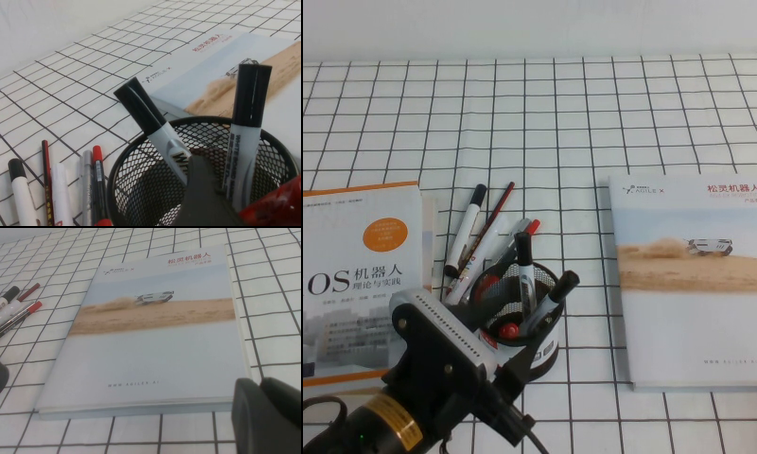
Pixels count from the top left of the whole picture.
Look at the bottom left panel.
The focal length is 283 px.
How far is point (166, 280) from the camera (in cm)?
42.7
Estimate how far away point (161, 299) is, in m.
0.39
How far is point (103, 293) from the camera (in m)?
0.45
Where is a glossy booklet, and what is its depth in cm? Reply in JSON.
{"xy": [155, 351], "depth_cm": 32.3}
